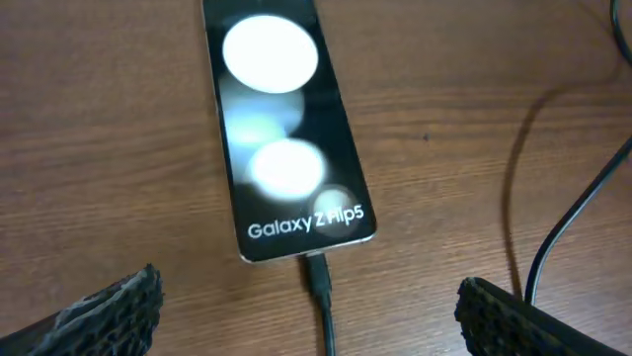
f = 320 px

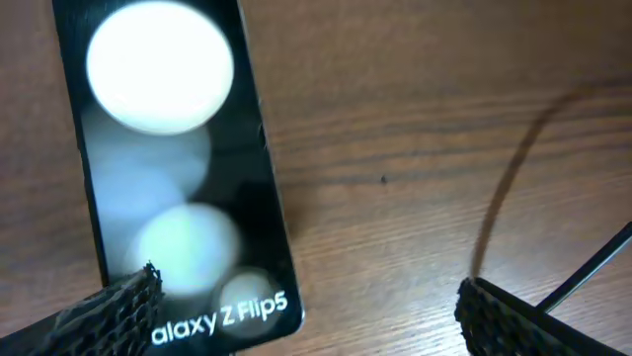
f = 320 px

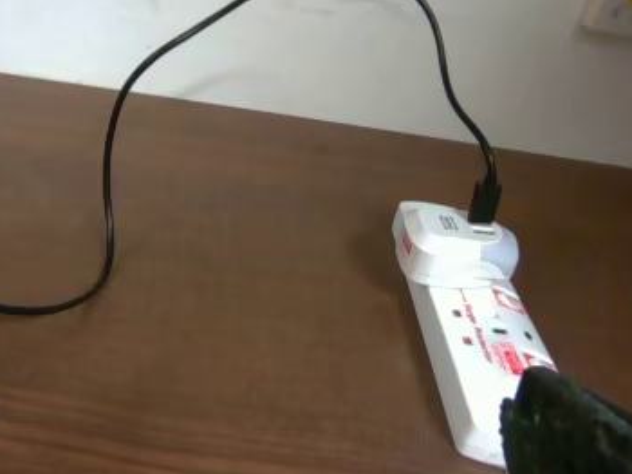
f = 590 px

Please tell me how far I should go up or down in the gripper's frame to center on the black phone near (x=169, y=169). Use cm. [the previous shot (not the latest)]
up by 2.0 cm
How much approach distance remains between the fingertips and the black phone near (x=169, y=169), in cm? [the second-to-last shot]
4.5 cm
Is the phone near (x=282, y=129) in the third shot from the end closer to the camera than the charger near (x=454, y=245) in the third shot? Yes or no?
yes
